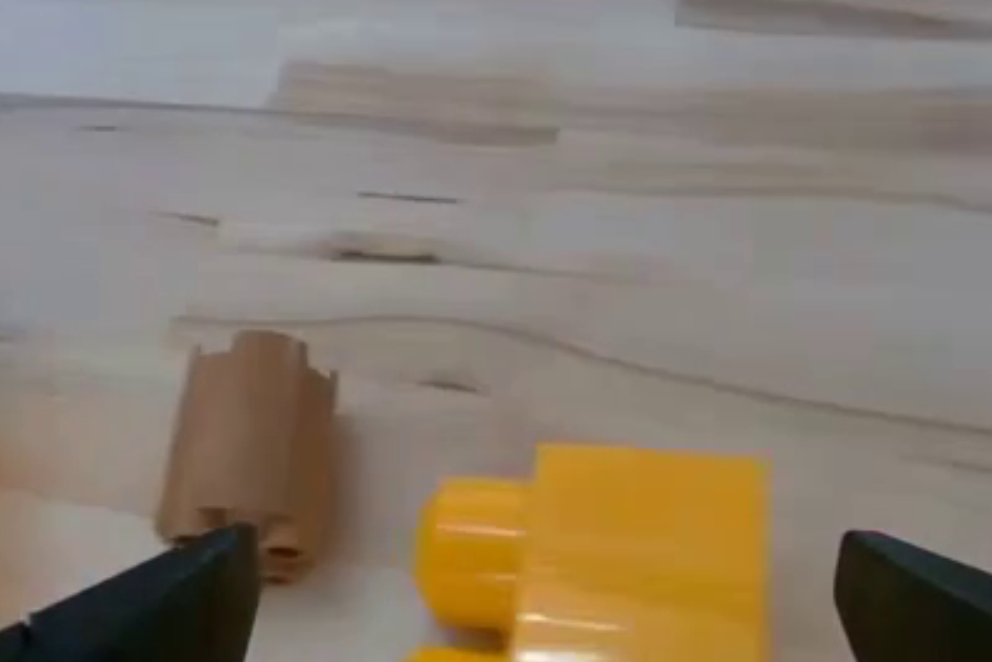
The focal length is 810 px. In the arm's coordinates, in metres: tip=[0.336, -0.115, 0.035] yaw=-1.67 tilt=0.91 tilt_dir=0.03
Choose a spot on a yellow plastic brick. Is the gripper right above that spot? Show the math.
Yellow plastic brick: pixel (601, 631)
Going straight down, the gripper lands at: (561, 604)
Error right in the image ≈ 0.006 m
Error up in the image ≈ -0.004 m
Image right, in the arm's axes = (cos(yaw), sin(yaw)) = (cos(-1.67), sin(-1.67)) = (-0.099, -0.995)
Image up, in the arm's axes = (-sin(yaw), cos(yaw)) = (0.995, -0.099)
Move = error right × image right + error up × image up = 0.006 × (-0.099, -0.995) + (-0.004) × (0.995, -0.099) = (-0.005, -0.006) m
New position = tip + move = (0.336, -0.115) + (-0.005, -0.006) = (0.331, -0.121) m
Length of the move = √((-0.005)² + (-0.006)²) = 0.008 m
Lined up (within 0.02 m)? 0.008 < 0.02, so yes
